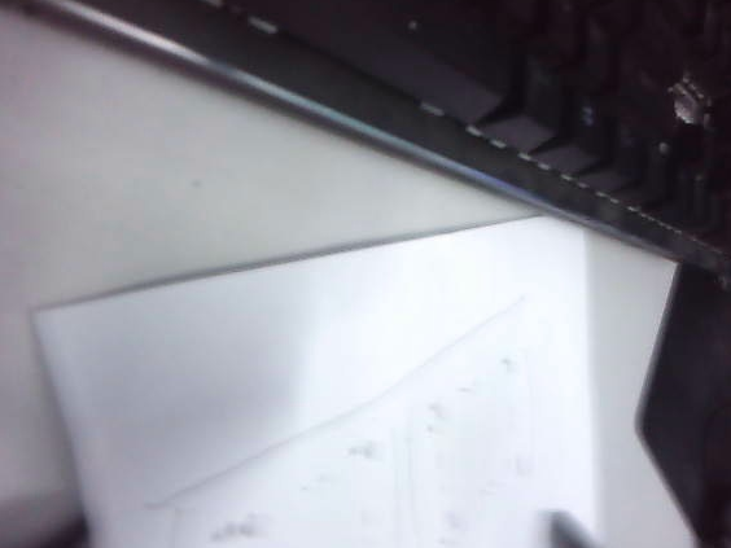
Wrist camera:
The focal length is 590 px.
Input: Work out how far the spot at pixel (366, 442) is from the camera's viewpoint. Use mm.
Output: 149 mm
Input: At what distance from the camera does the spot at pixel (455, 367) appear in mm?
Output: 177 mm
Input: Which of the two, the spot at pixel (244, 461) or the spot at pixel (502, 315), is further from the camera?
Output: the spot at pixel (502, 315)
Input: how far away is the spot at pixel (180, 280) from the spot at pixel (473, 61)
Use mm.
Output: 71 mm
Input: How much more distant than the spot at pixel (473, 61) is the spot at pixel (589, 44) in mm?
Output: 31 mm
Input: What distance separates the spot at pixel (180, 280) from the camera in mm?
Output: 113 mm
